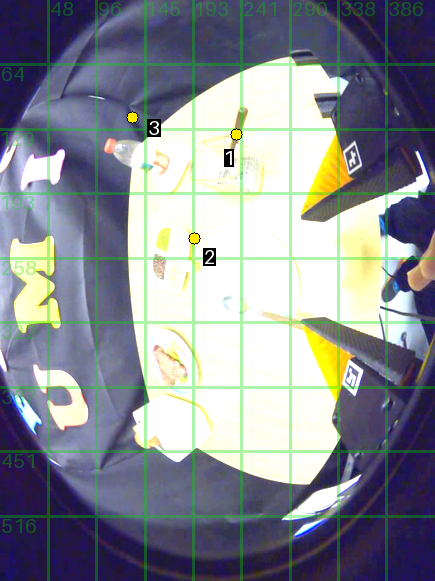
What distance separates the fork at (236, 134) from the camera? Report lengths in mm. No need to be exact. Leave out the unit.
187
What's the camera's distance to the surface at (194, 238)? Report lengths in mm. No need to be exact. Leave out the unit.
430
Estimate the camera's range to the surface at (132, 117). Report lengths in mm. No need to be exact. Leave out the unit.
557
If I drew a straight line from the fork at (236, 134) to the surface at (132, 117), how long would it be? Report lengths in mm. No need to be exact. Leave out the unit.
887
